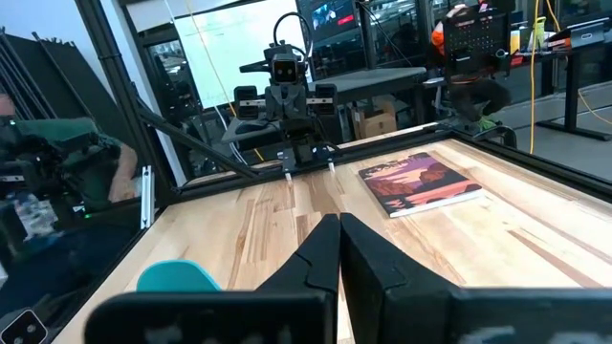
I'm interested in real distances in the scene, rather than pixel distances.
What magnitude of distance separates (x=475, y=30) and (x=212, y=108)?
7.679ft

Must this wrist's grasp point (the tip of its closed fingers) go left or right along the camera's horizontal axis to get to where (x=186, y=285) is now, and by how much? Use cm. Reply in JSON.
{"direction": "left", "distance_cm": 10.6}

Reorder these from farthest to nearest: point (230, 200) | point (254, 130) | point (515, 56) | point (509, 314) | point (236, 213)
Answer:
1. point (515, 56)
2. point (254, 130)
3. point (230, 200)
4. point (236, 213)
5. point (509, 314)

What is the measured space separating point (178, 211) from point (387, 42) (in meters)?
3.302

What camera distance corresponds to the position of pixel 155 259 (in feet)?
1.697

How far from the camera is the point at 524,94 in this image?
333.8cm

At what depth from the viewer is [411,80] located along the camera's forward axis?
1115 mm

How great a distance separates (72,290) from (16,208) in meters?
0.339

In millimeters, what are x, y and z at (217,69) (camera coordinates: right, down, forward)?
(-860, -939, 2818)

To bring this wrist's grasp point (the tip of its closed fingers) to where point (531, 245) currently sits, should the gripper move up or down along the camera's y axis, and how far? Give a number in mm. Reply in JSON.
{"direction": "down", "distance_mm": 65}

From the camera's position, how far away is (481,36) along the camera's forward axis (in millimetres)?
2161

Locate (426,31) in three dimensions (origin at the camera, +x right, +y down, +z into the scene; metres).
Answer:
(1.291, -1.580, 3.447)

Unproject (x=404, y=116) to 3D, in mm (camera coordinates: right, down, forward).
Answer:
(1053, -631, 3491)

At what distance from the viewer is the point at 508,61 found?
2.173m

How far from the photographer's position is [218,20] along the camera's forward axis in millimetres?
2687

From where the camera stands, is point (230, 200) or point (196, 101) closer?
point (230, 200)

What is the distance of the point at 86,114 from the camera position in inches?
100.11

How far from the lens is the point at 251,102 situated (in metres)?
0.575

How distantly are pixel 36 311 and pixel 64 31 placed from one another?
3.307 metres

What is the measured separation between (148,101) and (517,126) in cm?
385.1

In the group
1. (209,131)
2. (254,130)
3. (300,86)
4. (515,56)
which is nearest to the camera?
(300,86)

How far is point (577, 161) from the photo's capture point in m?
2.257

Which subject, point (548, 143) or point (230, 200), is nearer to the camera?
point (230, 200)

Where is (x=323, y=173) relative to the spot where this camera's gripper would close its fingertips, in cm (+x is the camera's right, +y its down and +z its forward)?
(1.7, -1.5, 60.6)

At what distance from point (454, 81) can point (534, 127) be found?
1464mm

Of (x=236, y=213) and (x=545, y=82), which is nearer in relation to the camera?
(x=236, y=213)

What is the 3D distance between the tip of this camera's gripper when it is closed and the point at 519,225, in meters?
0.377
